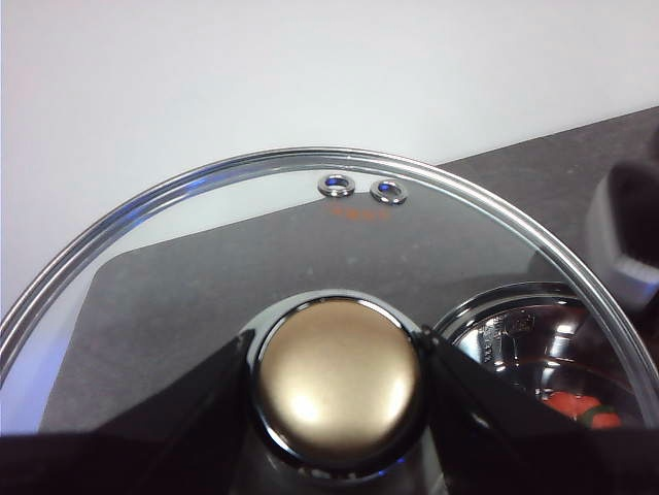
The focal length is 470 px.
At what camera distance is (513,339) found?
41.1 centimetres

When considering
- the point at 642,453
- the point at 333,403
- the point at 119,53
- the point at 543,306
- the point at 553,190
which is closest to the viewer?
the point at 642,453

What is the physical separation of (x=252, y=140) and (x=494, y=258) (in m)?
0.426

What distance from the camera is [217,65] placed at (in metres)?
0.700

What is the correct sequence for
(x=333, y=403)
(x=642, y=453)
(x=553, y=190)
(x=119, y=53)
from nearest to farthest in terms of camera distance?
(x=642, y=453) → (x=333, y=403) → (x=119, y=53) → (x=553, y=190)

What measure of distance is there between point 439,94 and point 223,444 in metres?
0.782

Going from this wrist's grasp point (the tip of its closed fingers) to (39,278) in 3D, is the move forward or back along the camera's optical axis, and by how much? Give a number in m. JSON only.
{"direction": "forward", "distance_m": 0.044}

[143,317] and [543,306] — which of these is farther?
[143,317]

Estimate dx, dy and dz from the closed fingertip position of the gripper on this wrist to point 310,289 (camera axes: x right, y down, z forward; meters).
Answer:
(-0.040, 0.034, 0.557)

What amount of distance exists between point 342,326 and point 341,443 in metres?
0.025

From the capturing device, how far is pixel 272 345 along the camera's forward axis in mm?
107

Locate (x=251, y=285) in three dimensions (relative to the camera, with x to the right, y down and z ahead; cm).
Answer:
(-13.3, 5.8, 72.5)

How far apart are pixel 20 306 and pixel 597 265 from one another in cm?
25.5

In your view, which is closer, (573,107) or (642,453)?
(642,453)

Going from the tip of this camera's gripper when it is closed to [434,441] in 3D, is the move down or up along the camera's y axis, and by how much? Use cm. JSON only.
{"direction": "down", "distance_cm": 1.9}

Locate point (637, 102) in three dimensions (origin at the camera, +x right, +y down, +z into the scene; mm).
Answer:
(563, -273, 880)

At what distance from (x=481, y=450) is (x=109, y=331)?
2.387ft

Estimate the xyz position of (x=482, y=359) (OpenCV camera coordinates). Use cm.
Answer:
(12.8, 9.8, 41.2)

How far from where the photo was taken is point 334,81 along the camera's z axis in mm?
747

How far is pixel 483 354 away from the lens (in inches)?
16.24

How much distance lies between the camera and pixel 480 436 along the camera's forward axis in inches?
3.39

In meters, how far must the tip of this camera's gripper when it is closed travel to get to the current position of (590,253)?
0.174

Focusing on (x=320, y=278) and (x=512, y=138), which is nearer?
(x=320, y=278)

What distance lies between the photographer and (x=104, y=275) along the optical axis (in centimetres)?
82.7

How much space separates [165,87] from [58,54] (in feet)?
0.471

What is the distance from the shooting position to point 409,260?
691 millimetres

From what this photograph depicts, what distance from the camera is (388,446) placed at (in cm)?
9.4
